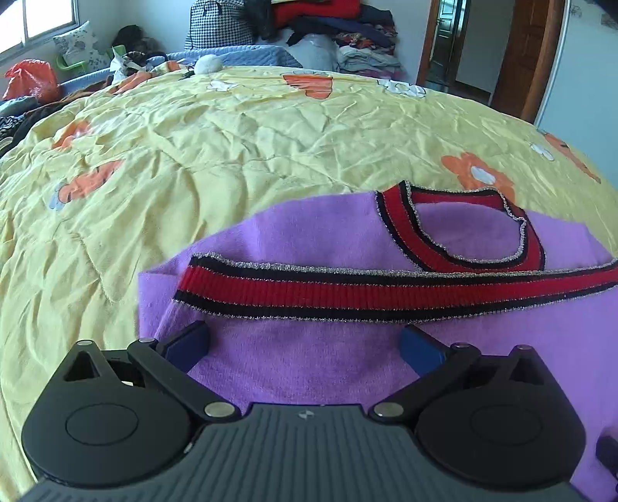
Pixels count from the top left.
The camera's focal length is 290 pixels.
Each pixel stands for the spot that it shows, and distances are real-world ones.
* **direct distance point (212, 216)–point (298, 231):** 0.070 meters
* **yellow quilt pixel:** (231, 154)
